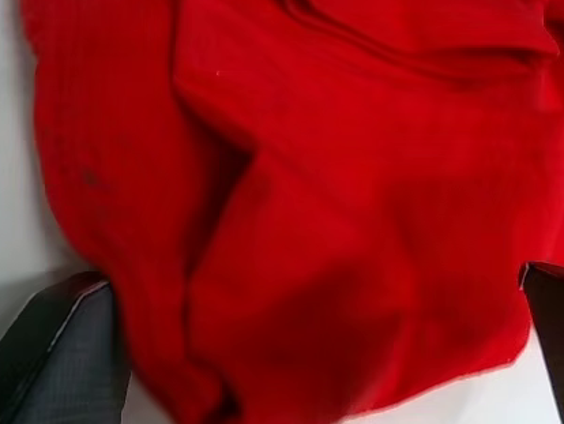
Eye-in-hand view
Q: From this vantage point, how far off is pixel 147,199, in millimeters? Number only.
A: 93
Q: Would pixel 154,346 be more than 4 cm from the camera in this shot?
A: yes
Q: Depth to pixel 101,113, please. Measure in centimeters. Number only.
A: 9.4
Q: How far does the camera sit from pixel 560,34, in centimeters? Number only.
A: 26.4
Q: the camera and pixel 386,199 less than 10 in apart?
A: yes
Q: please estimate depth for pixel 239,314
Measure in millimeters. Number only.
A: 94
